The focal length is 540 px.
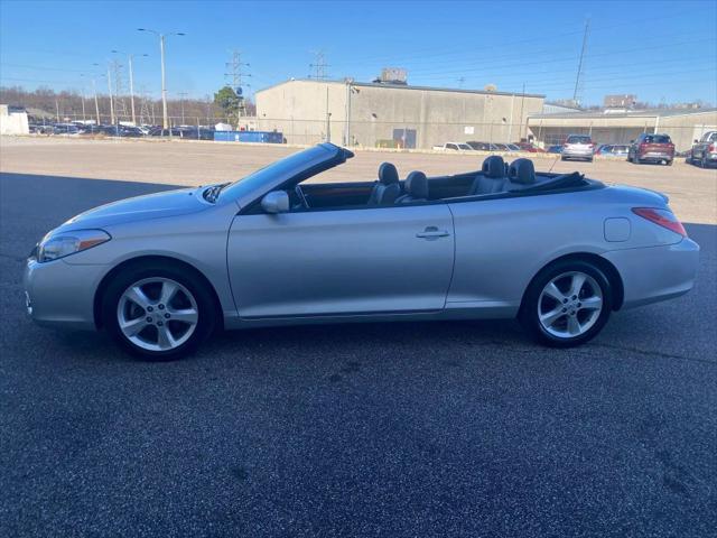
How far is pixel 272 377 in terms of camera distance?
139 inches

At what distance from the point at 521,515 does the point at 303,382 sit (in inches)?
62.7

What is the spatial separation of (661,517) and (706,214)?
1102 cm

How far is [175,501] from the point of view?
93.2 inches

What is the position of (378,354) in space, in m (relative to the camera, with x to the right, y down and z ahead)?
(0.14, 0.62, 3.90)

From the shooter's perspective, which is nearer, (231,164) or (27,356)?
(27,356)

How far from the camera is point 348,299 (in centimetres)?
372

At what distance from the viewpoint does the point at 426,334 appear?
14.1ft

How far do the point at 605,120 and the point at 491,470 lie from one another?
190 feet

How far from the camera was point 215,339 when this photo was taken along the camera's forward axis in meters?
4.13

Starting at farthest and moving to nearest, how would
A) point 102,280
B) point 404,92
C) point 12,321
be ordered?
1. point 404,92
2. point 12,321
3. point 102,280

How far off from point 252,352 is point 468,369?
153cm

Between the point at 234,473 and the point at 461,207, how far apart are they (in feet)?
7.39

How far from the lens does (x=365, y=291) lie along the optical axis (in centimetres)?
371

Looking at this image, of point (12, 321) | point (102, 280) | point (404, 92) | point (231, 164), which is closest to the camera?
point (102, 280)

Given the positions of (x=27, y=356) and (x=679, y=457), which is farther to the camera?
(x=27, y=356)

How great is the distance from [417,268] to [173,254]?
1616mm

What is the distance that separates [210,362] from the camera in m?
3.72

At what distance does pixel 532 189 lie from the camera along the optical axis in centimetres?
398

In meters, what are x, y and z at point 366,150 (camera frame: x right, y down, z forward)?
(0.65, -9.18, 42.03)

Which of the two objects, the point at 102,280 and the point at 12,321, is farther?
the point at 12,321

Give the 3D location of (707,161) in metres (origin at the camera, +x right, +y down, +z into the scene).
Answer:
(17.39, -5.33, 26.97)

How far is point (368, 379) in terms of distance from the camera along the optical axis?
11.5ft
